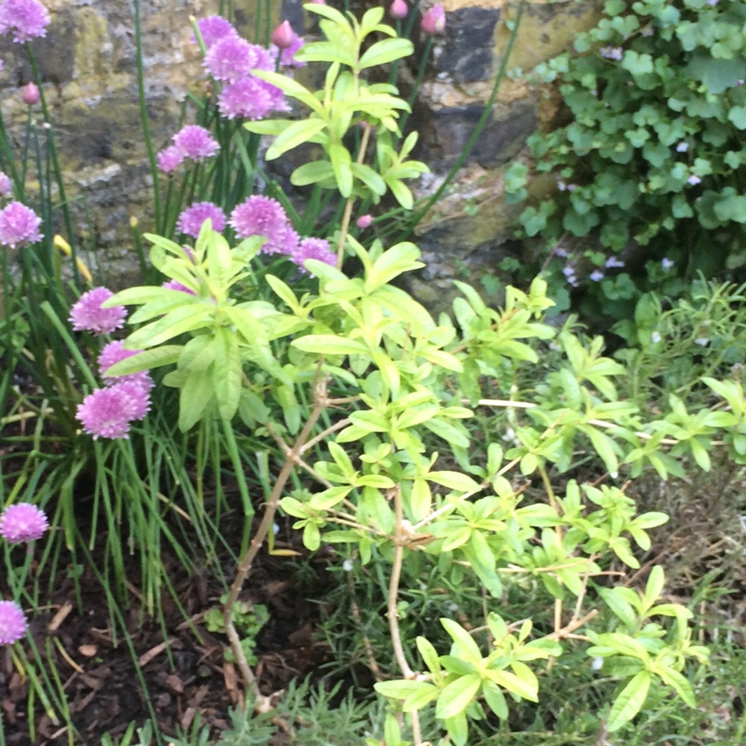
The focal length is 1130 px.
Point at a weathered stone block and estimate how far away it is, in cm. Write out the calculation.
Position in the image: (462, 127)
Endpoints: (421, 135), (535, 128)
Size in the image = sqrt((535 - 421)**2 + (135 - 128)**2) = 114 px
Real size ~ 10.8 cm
Depth = focal length * real size / size in the image = 1130 * 10.8 / 114 = 107.1 cm
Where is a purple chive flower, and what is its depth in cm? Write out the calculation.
Position in the image: (113, 409)
Endpoints: (82, 423), (147, 394)
Size in the image = sqrt((147 - 82)**2 + (423 - 394)**2) = 71 px
Real size ~ 4.5 cm
Depth = focal length * real size / size in the image = 1130 * 4.5 / 71 = 71.6 cm
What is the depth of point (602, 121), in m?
1.030
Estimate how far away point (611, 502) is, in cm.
69.7
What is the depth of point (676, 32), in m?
0.986
